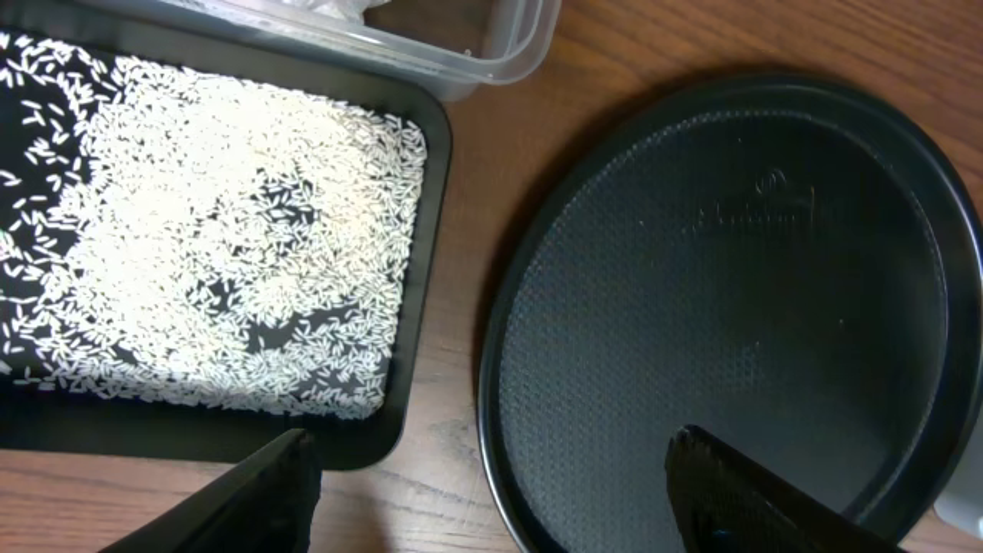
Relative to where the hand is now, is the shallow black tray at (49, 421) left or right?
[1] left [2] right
1
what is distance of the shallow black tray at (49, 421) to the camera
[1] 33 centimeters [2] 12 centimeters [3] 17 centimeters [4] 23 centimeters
4
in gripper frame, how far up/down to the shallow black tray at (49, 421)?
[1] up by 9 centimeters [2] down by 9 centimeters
2
